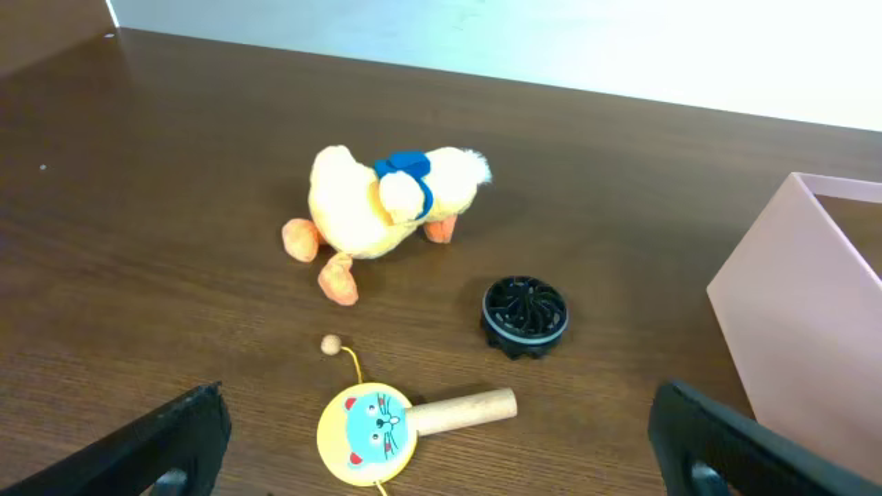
> In a swap of the yellow plush duck and the black round wheel-like toy, is the black round wheel-like toy's trip across the image toward the left or right?
Options: right | left
left
> Turn the image a quarter turn counterclockwise. Which of the yellow plush duck or the black round wheel-like toy would then be further right?
Options: the yellow plush duck | the black round wheel-like toy
the black round wheel-like toy
> In a frame centered on the black round wheel-like toy with image x pointing right, is the x coordinate of the yellow plush duck negative or positive?
Options: negative | positive
negative
